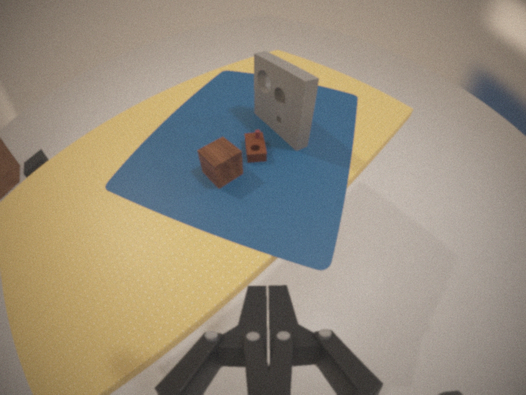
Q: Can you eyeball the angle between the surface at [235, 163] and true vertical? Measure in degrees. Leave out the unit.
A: 0
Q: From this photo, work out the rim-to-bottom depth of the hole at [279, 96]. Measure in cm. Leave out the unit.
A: 1.3
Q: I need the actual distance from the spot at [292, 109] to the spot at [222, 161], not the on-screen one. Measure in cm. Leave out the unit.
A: 15.7
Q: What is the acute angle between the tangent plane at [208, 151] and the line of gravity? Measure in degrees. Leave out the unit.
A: 90
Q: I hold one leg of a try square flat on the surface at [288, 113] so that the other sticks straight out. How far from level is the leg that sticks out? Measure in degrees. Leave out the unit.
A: 0
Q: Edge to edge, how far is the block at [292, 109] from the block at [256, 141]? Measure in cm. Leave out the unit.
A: 3.7
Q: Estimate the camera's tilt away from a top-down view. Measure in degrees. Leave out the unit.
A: 37
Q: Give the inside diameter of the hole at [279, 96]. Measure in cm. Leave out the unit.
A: 3.5
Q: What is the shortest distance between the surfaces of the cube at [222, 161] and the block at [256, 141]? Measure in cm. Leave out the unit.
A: 2.2
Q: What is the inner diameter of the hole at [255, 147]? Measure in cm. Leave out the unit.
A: 1.7
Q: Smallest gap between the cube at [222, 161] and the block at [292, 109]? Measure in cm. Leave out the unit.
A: 11.5
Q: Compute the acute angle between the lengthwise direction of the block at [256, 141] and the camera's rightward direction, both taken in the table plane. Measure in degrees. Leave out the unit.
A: 83
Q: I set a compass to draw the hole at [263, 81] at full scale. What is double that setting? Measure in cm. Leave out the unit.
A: 4.9
